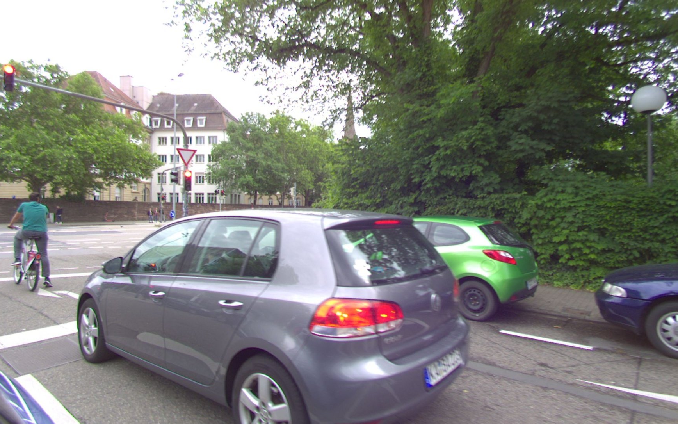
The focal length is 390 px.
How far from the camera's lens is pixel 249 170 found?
187 feet

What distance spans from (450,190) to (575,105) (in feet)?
10.5

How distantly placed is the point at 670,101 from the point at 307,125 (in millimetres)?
71783

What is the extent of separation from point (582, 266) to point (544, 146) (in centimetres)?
254

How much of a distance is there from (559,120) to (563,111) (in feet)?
0.78

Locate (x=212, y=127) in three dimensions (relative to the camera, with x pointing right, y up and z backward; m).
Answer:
(-22.15, 14.28, -66.96)

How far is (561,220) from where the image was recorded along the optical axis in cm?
799

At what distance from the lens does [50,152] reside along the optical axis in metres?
34.2

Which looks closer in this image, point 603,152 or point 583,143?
point 583,143

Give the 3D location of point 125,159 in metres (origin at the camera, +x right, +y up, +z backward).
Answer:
(-24.89, 5.94, -44.46)

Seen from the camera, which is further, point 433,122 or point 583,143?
point 433,122

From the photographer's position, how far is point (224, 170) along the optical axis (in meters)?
56.1

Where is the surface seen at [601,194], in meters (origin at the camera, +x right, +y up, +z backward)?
(5.08, 0.34, -7.72)

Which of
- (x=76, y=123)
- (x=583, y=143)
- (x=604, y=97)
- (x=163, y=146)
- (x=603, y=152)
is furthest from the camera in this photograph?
(x=163, y=146)

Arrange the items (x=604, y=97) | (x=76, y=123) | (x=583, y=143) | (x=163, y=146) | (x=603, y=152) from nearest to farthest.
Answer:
(x=583, y=143) → (x=603, y=152) → (x=604, y=97) → (x=76, y=123) → (x=163, y=146)

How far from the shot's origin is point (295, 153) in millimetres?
64777

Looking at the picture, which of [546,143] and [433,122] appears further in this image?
[433,122]

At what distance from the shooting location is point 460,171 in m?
9.15

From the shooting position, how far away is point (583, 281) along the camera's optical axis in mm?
7896

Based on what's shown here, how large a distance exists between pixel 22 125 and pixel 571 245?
46826 mm

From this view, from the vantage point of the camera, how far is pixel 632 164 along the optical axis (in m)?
10.2

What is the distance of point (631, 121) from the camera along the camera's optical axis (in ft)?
38.2

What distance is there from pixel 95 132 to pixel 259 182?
24.1 metres
